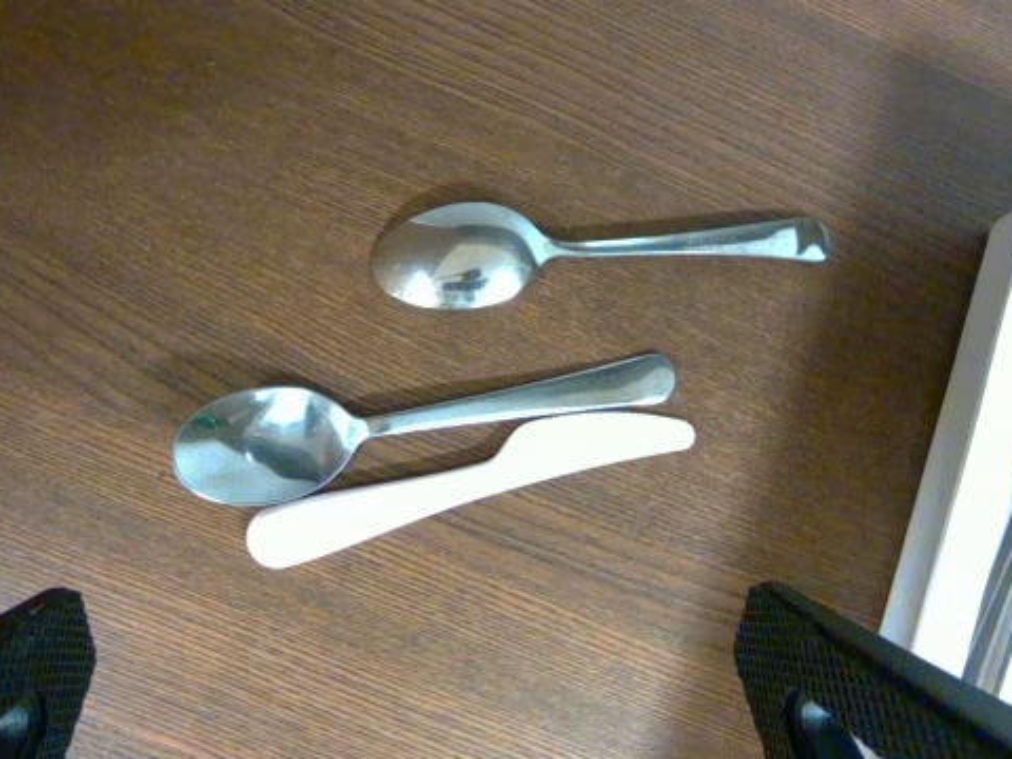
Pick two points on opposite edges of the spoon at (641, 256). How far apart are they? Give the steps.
Real size ≈ 19.0 cm
Edges: (374, 256), (825, 256)
Apparent size = 825 - 374 = 451 px
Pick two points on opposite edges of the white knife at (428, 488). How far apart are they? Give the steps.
Real size ≈ 16.8 cm
Edges: (248, 542), (668, 417)
Apparent size = √((668 - 248)² + (542 - 417)²) = 438 px
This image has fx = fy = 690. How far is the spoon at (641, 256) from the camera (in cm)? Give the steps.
Depth = focal length × real size / apparent size = 690 × 19.0 / 451 = 29.1 cm
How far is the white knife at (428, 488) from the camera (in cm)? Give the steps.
Depth = focal length × real size / apparent size = 690 × 16.8 / 438 = 26.5 cm
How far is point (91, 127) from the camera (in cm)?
26.8
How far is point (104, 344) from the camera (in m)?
0.258
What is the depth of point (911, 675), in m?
0.067
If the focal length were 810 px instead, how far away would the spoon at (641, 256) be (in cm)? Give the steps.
Depth = focal length × real size / apparent size = 810 × 19.0 / 451 = 34.1 cm
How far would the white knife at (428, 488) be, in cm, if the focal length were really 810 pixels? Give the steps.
Depth = focal length × real size / apparent size = 810 × 16.8 / 438 = 31.1 cm
